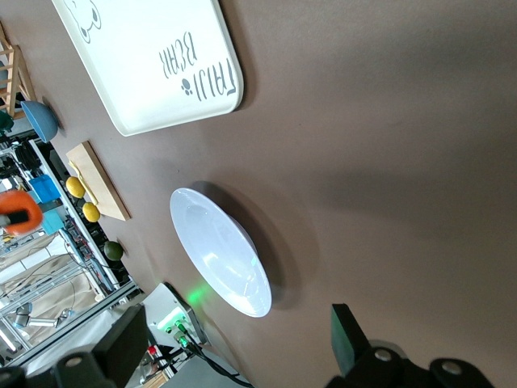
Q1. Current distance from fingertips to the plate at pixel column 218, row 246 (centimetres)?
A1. approximately 33.5 centimetres

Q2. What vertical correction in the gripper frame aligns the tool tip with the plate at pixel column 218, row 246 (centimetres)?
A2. 5.8 centimetres down

